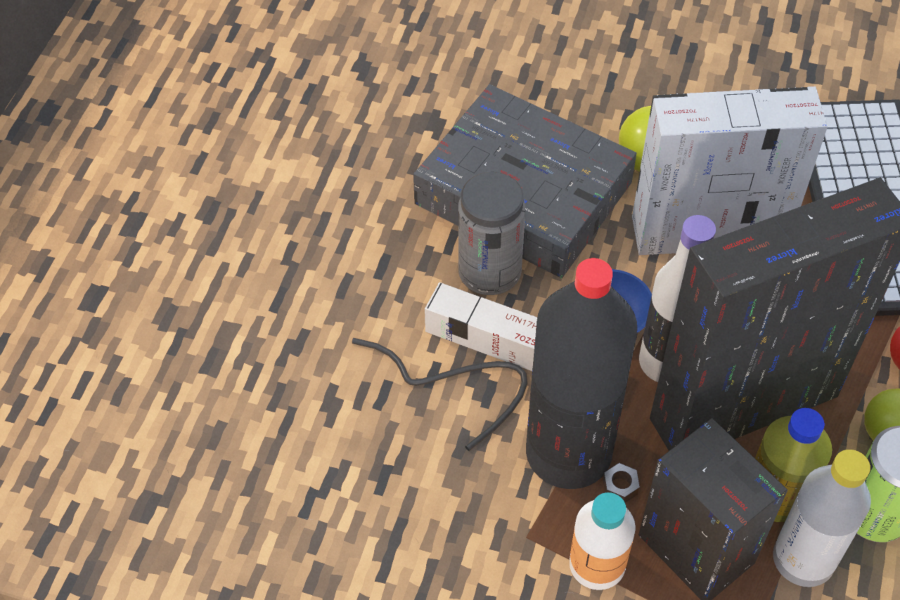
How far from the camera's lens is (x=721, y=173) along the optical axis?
1.409 meters

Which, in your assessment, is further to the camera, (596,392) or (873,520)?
(873,520)

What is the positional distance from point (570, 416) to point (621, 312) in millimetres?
129

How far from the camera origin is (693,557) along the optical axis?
4.107ft

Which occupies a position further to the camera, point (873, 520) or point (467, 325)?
point (467, 325)

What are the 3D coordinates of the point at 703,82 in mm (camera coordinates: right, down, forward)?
(310, -266, 1669)

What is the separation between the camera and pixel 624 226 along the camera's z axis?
154.6 cm

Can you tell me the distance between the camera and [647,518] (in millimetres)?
1289

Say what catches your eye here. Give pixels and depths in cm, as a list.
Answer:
- jar (491, 233): 139.5 cm

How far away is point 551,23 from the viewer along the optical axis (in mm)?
1728

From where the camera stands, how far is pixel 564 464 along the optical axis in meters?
1.317

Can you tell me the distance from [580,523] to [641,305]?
1.036ft

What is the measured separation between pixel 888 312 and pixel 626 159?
0.329 m

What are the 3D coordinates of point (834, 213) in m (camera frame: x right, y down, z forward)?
(0.331, -0.075, 1.176)

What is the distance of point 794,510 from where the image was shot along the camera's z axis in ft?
4.043

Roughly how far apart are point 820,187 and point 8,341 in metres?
0.917

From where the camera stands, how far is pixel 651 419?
139.9 centimetres

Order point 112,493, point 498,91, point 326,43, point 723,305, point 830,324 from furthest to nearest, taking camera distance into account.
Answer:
point 326,43 → point 498,91 → point 112,493 → point 830,324 → point 723,305
